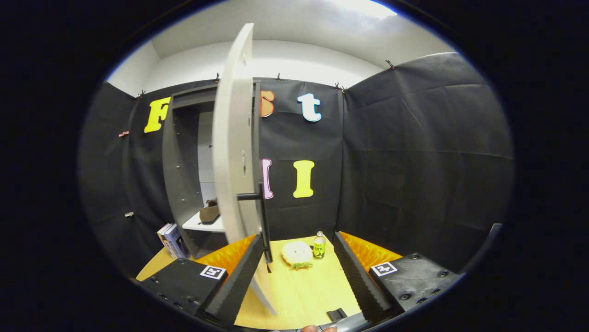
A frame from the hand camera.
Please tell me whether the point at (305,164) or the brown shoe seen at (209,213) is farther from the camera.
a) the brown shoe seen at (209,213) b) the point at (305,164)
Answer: b)
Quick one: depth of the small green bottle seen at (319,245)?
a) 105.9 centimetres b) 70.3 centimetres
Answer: b)
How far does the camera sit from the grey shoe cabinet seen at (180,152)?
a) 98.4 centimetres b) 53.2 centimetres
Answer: b)
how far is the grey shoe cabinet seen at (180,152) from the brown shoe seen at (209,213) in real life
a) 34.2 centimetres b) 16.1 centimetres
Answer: a)
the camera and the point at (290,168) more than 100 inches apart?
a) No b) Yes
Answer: a)
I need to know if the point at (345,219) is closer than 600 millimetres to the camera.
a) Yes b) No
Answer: b)
